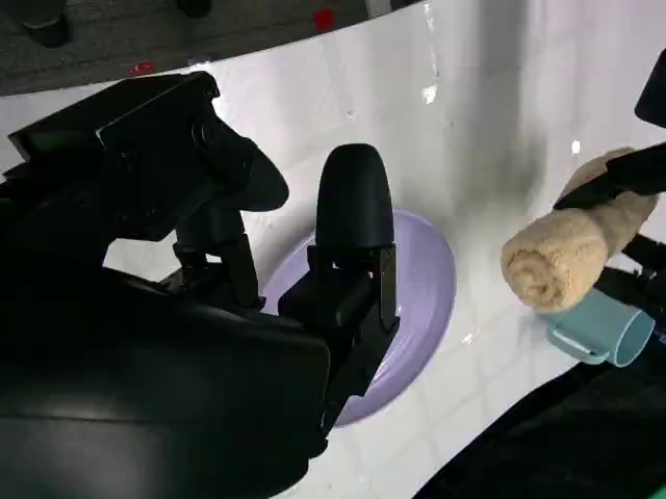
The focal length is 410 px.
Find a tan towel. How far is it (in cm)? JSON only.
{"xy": [554, 260], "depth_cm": 27.2}
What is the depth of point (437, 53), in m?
0.32
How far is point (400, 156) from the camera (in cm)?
33.2
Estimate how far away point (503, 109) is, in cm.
37.3
